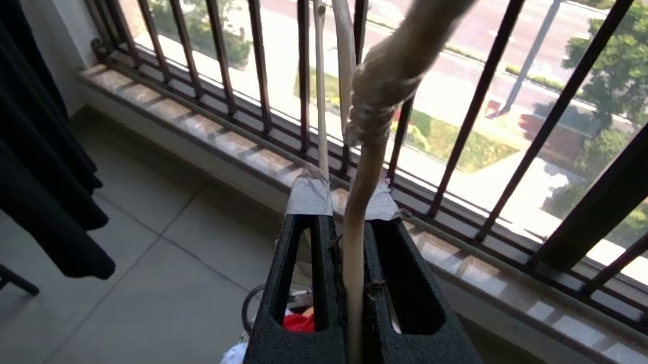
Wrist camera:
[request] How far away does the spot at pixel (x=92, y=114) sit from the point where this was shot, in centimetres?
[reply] 176.3 centimetres.
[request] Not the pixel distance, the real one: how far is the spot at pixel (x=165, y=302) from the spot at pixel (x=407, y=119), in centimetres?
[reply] 89.1 centimetres.
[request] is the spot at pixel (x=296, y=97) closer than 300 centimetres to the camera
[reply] Yep.
